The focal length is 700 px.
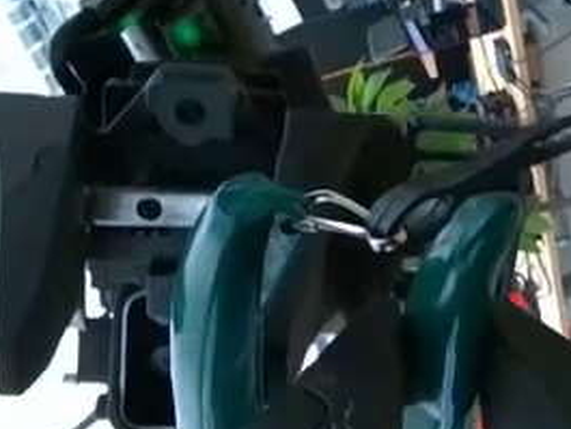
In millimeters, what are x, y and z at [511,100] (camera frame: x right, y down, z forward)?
(694, -350, 2066)

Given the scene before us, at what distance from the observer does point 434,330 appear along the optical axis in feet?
0.312

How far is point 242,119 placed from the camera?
19.1cm

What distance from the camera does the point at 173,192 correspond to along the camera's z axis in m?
0.188

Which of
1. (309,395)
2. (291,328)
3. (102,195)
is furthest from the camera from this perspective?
(102,195)

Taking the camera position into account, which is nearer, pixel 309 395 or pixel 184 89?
pixel 309 395

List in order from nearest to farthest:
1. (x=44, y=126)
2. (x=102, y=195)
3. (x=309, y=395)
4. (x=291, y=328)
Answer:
1. (x=309, y=395)
2. (x=291, y=328)
3. (x=44, y=126)
4. (x=102, y=195)

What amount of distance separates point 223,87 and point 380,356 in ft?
0.398

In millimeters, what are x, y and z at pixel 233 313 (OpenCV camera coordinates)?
(-7, 15, 107)

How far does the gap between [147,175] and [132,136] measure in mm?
11

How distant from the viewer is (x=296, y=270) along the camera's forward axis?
0.124 meters

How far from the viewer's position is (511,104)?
2.078 metres

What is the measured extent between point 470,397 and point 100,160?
0.127 metres

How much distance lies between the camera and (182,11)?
0.295m

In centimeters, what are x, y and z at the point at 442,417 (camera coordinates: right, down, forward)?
(2.2, 2.9, 9.6)

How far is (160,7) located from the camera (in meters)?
0.290

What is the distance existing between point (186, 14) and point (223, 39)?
1.8 centimetres

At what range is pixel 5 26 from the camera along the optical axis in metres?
3.997

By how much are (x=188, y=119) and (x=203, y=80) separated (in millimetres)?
11

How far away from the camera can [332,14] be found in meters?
4.885

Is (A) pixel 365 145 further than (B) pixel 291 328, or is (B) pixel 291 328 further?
(A) pixel 365 145

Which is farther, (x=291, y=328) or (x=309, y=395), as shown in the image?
(x=291, y=328)

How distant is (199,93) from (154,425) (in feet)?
0.346
